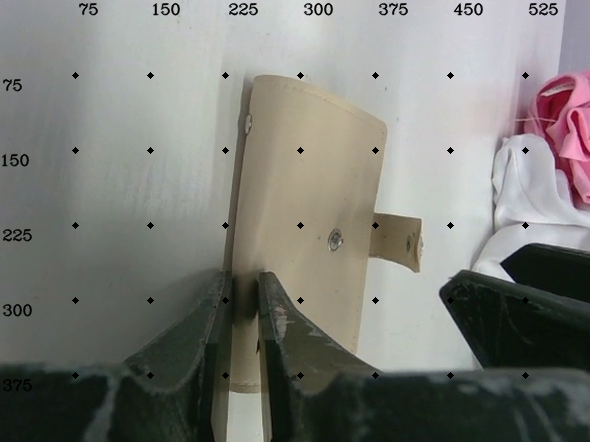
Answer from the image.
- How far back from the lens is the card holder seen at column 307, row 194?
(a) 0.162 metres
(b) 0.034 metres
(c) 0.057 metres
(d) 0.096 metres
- (a)
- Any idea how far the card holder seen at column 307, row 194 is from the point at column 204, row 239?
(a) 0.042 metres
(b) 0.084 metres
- (a)
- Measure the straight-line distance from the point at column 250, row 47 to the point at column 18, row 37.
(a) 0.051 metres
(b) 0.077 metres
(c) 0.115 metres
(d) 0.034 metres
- (b)
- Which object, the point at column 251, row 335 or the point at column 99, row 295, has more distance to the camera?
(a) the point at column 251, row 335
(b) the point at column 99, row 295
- (a)
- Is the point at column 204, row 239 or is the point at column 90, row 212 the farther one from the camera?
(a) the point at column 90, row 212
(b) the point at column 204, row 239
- (b)
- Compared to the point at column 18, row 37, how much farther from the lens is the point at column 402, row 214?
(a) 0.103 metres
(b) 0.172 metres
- (b)
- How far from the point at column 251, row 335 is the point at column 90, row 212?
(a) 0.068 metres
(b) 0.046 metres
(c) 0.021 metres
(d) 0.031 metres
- (a)
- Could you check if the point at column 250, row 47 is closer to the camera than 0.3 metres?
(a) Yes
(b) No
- (a)
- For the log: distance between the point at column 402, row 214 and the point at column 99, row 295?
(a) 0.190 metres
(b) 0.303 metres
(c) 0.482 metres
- (a)
